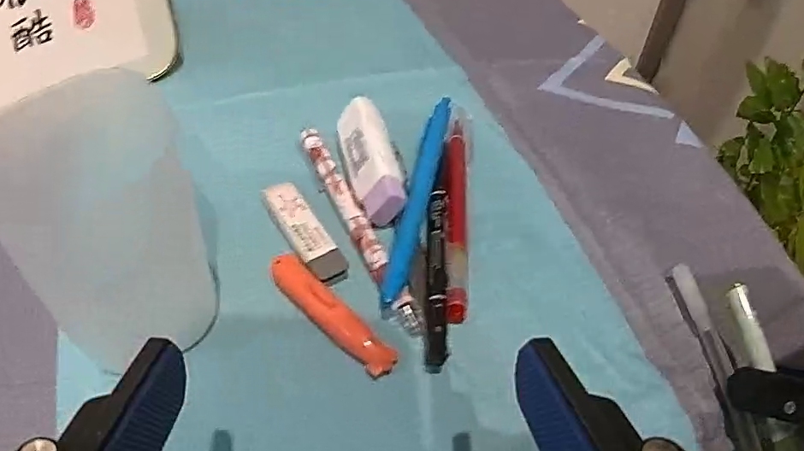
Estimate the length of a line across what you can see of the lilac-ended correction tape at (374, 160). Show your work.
True size ≈ 2.6 cm
Edge pixels: (345, 171), (395, 152)
Size in the image = √((395 - 345)² + (171 - 152)²) = 53 px
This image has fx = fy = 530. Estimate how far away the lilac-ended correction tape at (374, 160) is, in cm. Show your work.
Distance from the camera = focal length × true size / size in the image = 530 × 2.6 / 53 = 26.0 cm
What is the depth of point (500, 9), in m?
0.42
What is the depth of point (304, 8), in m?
0.40
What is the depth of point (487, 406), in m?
0.19
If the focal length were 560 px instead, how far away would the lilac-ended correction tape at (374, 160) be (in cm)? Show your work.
Distance from the camera = focal length × true size / size in the image = 560 × 2.6 / 53 = 27.5 cm
